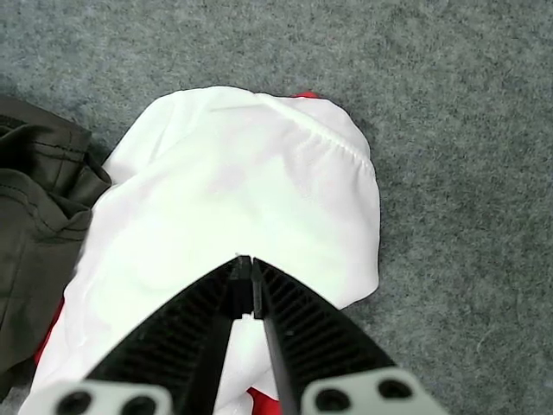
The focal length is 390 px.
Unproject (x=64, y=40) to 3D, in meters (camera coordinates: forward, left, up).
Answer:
(0.257, 0.131, 0.106)

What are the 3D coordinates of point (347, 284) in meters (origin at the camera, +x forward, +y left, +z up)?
(0.197, -0.041, -0.041)

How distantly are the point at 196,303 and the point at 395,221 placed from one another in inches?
6.71

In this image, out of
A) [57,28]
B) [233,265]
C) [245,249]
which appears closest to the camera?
[233,265]

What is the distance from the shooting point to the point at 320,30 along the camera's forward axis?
246mm

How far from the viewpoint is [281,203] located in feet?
0.671

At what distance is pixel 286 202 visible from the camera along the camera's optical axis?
8.06 inches

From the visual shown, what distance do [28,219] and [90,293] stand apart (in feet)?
0.177

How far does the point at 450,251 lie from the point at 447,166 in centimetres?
5.2

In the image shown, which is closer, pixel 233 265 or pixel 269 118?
pixel 233 265

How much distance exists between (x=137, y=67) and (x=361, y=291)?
0.637 feet

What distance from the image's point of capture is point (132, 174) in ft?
0.807

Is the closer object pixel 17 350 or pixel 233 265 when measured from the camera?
pixel 233 265

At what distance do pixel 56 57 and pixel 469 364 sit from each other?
326mm

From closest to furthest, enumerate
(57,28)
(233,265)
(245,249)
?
(233,265), (245,249), (57,28)

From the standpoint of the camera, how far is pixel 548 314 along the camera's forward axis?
0.781 ft

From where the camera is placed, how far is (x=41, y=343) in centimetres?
23.9

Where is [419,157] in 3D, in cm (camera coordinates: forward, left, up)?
(24.2, -9.4, 2.8)

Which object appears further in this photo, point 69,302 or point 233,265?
point 69,302

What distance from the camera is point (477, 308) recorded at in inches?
9.50

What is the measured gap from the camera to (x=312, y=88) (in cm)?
24.6

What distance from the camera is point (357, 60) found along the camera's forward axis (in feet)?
0.802

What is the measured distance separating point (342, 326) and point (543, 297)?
210mm
